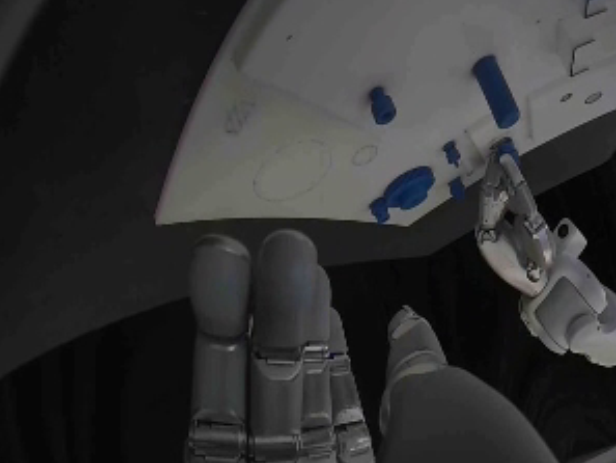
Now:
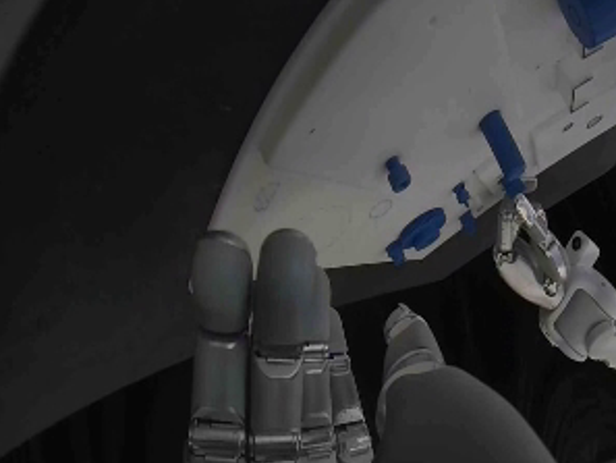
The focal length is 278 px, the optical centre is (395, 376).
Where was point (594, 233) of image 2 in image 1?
[582, 225]
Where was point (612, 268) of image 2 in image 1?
[599, 264]
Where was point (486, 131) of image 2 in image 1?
[480, 77]
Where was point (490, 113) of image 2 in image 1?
[485, 57]
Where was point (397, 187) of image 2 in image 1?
[380, 119]
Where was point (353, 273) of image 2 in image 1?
[334, 228]
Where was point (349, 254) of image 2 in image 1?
[330, 205]
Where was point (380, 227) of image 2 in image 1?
[363, 178]
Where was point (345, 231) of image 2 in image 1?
[325, 175]
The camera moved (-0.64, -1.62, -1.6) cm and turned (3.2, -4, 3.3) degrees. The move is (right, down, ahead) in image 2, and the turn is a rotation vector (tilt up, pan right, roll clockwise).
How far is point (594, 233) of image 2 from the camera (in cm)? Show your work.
Match in image 1: (582, 225)
Lens distortion: too large to triangulate
Depth ≈ 126.5 cm
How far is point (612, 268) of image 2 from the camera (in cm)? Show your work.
Match in image 1: (599, 264)
Lens distortion: too large to triangulate
Depth ≈ 129.8 cm
